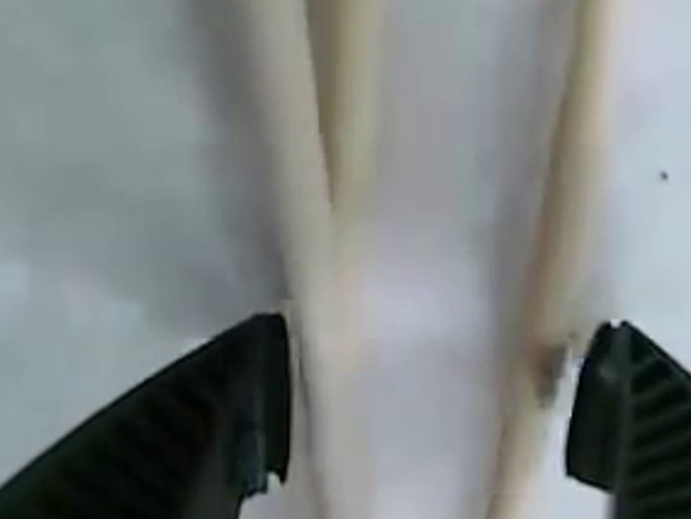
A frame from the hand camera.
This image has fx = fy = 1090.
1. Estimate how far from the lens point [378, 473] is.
The depth is 14.3 cm.
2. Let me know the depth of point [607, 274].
Somewhere near 12.6 cm.
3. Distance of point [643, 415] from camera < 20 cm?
yes
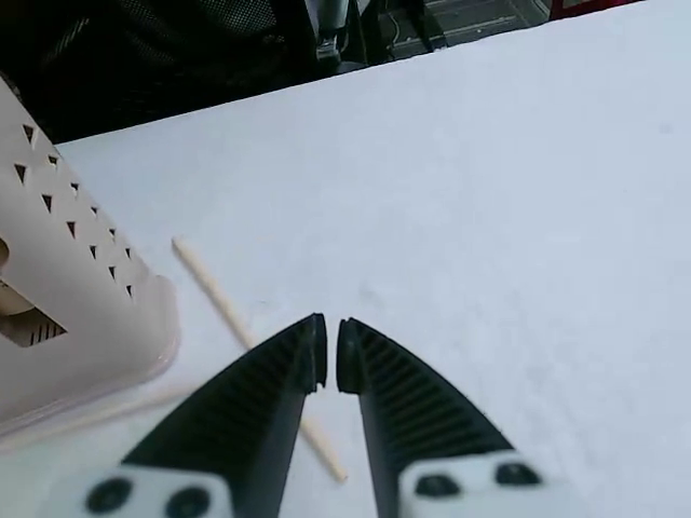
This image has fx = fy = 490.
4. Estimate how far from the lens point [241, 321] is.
The depth is 27.5 cm.
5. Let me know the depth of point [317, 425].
Somewhere near 23.4 cm.
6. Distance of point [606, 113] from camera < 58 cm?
yes
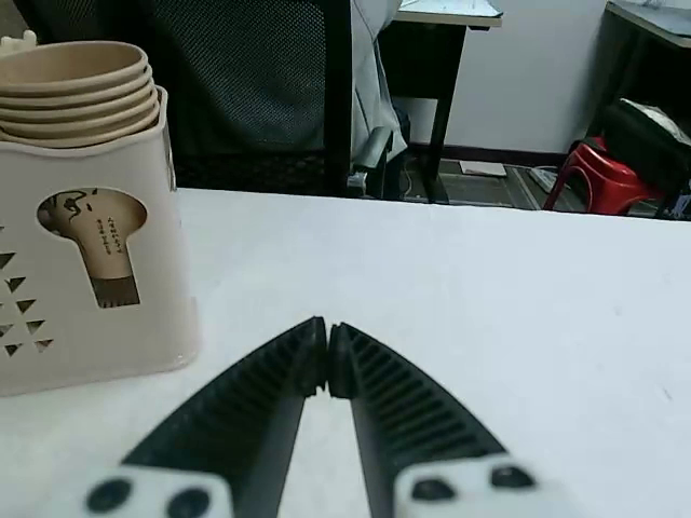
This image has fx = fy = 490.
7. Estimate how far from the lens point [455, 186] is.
The depth is 184.9 cm.
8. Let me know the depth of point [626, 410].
Somewhere near 31.2 cm.
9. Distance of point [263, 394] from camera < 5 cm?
no
